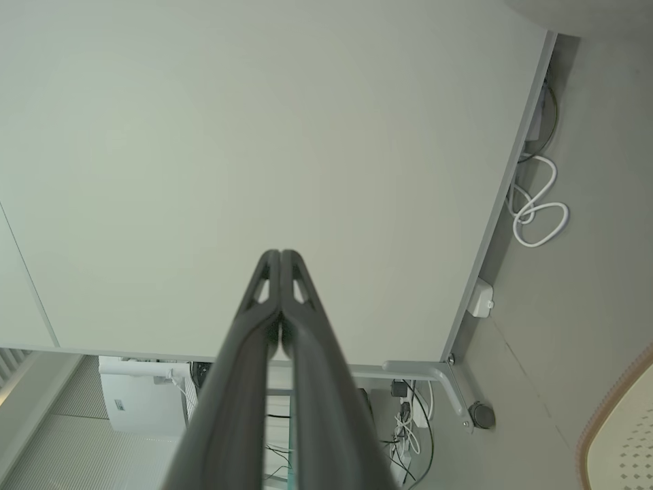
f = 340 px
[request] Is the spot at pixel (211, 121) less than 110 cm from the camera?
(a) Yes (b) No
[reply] (a)
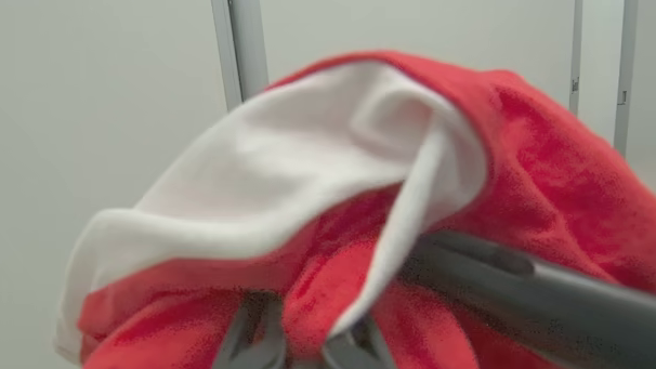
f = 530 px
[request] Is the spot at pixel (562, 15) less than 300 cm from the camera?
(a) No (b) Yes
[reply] (b)
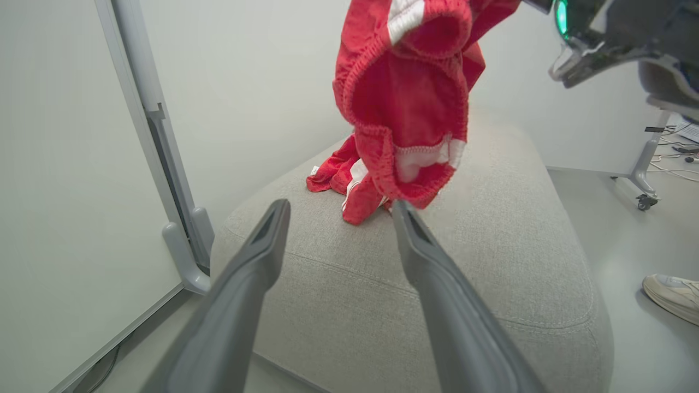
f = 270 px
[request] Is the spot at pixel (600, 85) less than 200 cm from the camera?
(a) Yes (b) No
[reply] (a)
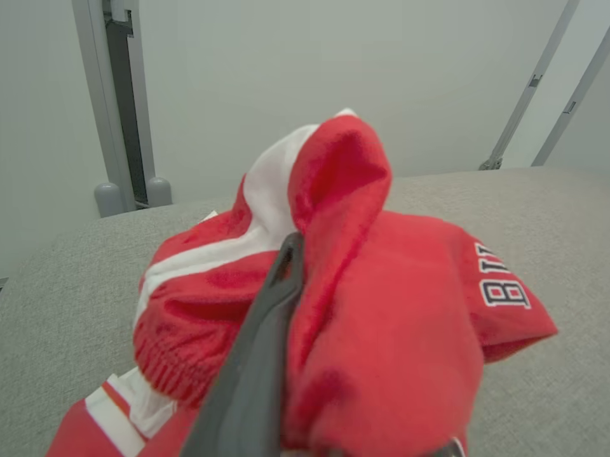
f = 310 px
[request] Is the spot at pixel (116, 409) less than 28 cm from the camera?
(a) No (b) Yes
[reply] (b)
